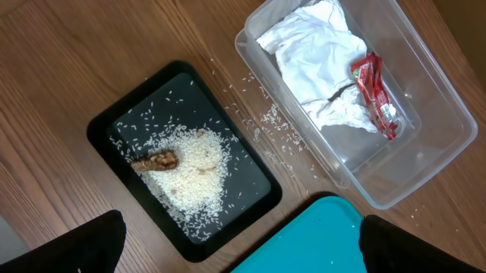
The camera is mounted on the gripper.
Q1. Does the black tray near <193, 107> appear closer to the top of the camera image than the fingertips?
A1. Yes.

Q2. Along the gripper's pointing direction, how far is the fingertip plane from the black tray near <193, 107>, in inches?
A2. Approx. 12.2 in.

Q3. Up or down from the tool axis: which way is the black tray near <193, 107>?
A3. Down.

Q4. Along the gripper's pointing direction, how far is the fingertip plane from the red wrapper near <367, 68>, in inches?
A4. Approx. 12.6 in.

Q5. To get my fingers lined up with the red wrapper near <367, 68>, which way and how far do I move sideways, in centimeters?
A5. Right: 19.0 cm.

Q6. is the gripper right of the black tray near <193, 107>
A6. Yes.

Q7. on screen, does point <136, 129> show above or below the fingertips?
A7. Above.

